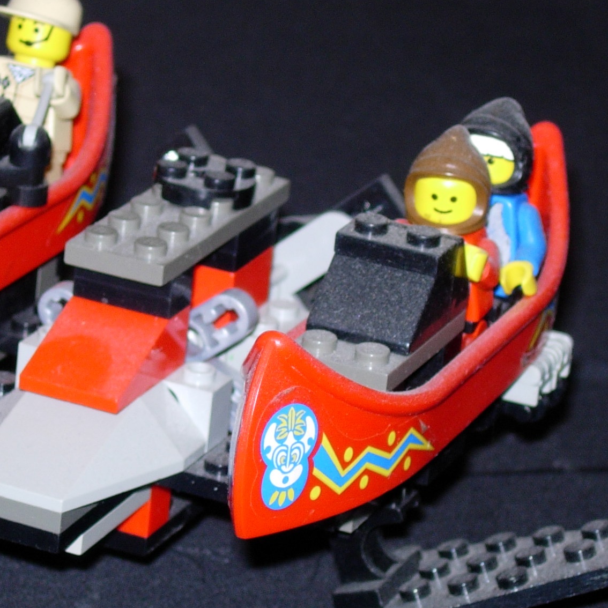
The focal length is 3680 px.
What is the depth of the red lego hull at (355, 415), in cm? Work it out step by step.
Edge pixels: (551, 123), (238, 535)
Actual size ~ 7.6 cm
Size in pixels = sqrt((551 - 238)**2 + (535 - 123)**2) = 517 px
Depth = focal length * actual size / size in pixels = 3680 * 7.6 / 517 = 54.1 cm
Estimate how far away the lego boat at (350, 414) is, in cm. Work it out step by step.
Edge pixels: (229, 489), (568, 226)
Actual size ~ 6.3 cm
Size in pixels = sqrt((568 - 229)**2 + (489 - 226)**2) = 429 px
Depth = focal length * actual size / size in pixels = 3680 * 6.3 / 429 = 54.0 cm
